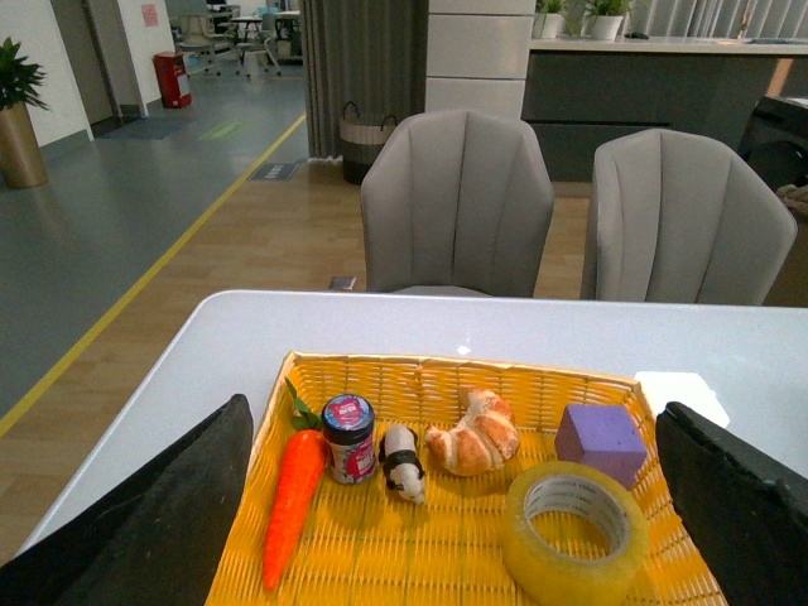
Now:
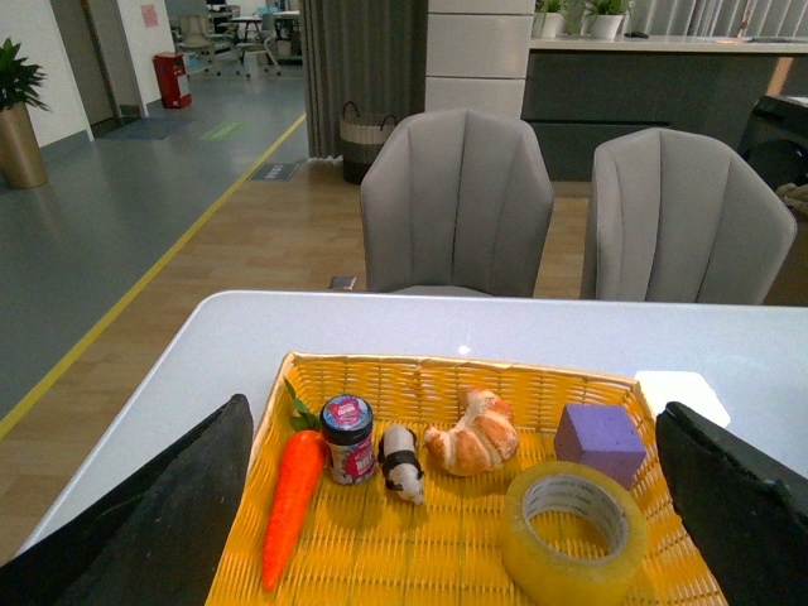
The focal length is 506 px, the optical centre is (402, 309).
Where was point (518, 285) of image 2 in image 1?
[518, 286]
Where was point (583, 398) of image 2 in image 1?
[584, 398]
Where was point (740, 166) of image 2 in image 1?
[740, 166]
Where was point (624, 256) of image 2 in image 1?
[624, 257]
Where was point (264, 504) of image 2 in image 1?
[265, 503]
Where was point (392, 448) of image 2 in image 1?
[393, 448]
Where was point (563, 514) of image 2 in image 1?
[564, 514]
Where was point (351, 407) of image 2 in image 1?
[352, 406]
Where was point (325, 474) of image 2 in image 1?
[326, 473]
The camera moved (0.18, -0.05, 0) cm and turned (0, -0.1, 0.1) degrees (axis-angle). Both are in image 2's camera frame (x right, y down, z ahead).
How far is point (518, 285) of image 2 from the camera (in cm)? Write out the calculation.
Same point in image 1: (518, 286)
Lens distortion: small
Corrected for the turn = (518, 286) rotated by (0, 0.1, -0.1) degrees = (519, 286)
Disparity in x = 519 − 518 = 1 px, too small to triangulate
Depth by eye ≈ 113.3 cm
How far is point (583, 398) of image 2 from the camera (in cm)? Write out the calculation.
Same point in image 1: (584, 398)
Lens distortion: small
Corrected for the turn = (584, 398) rotated by (0, 0.1, -0.1) degrees = (585, 398)
Disparity in x = 585 − 583 = 2 px, too small to triangulate
Depth by eye ≈ 54.1 cm
